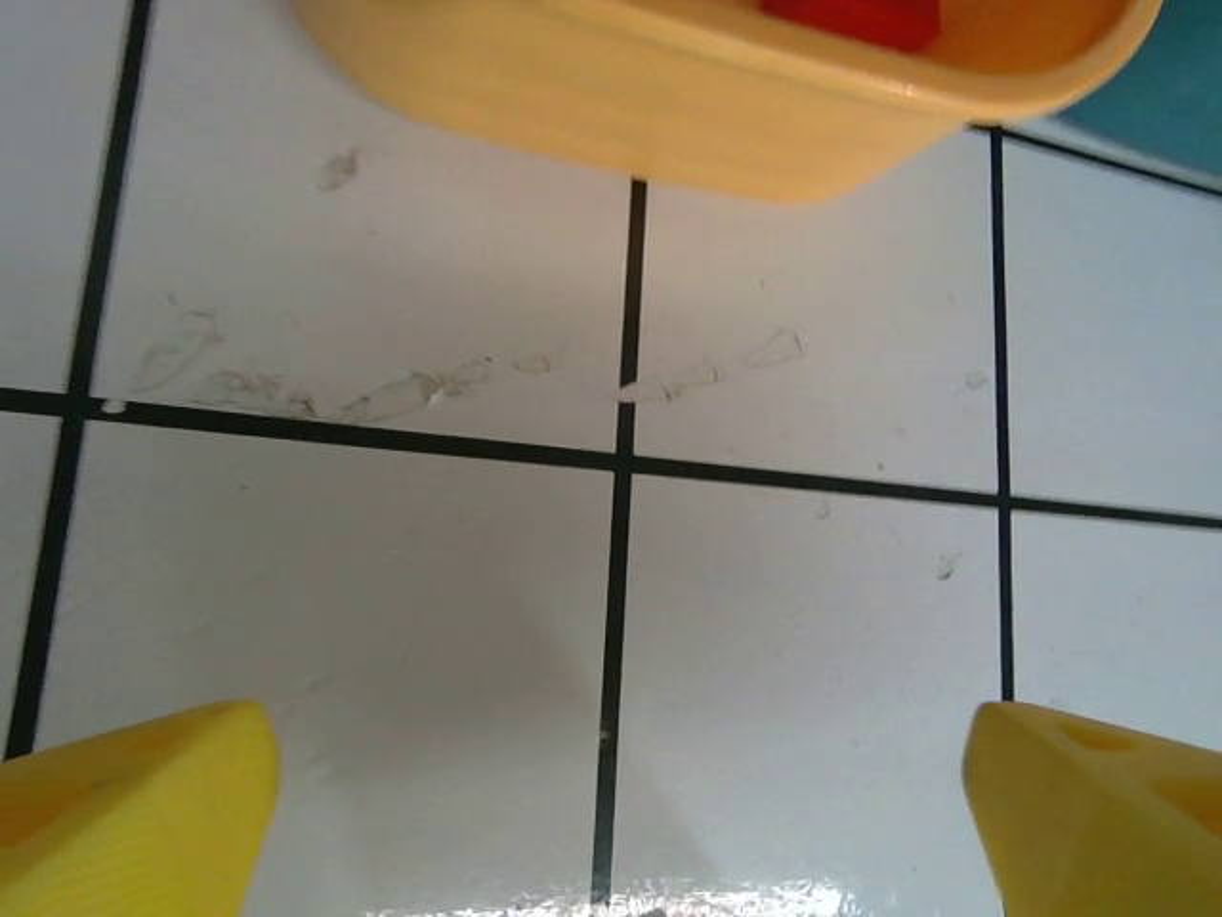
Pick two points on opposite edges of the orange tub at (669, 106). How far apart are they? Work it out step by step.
Real size: about 12.3 cm
Opposite edges: (379, 101), (1077, 101)
Size in pixels = 1077 - 379 = 698 px
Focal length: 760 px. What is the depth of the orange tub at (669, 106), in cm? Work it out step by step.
Distance = focal length * real size / size in pixels = 760 * 12.3 / 698 = 13.4 cm
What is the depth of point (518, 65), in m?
0.117
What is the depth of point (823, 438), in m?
0.173
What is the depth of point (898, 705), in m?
0.170
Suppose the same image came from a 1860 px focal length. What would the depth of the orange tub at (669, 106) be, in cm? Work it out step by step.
Distance = focal length * real size / size in pixels = 1860 * 12.3 / 698 = 32.8 cm
